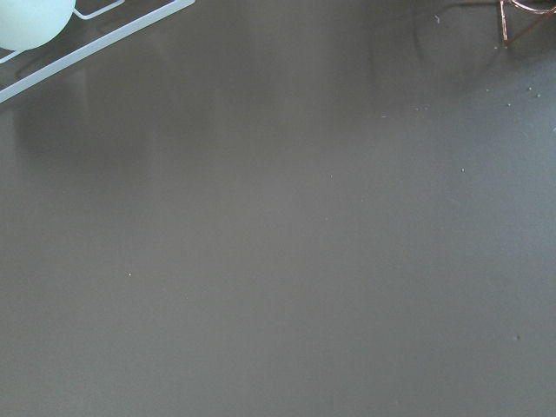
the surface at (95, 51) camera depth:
37.2 centimeters
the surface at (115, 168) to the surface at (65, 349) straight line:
16.9 centimeters
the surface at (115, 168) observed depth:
36.9 centimeters
